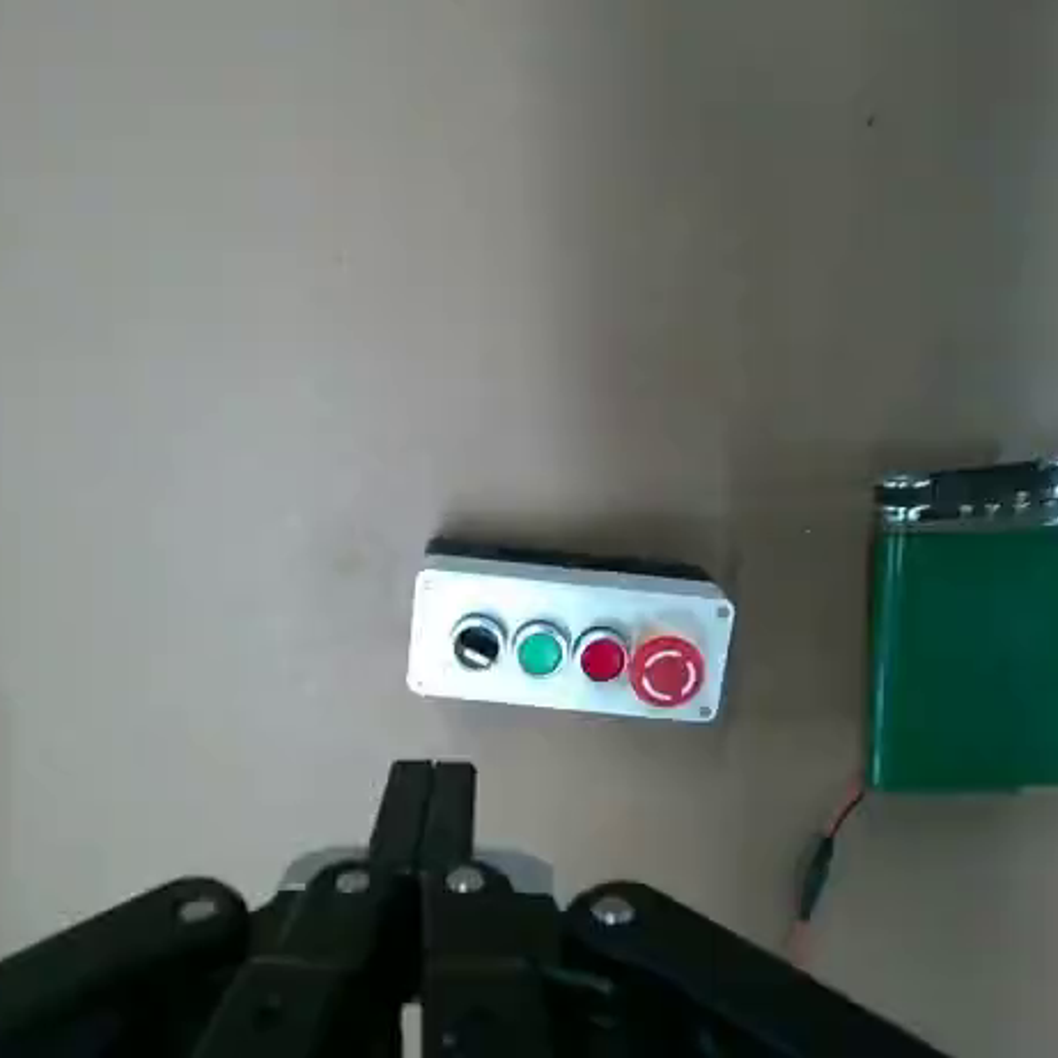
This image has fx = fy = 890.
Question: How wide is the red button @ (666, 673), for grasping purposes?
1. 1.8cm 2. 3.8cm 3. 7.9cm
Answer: 2.

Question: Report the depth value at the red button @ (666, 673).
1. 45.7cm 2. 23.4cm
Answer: 1.

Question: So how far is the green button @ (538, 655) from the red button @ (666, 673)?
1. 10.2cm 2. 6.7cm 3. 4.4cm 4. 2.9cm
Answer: 2.

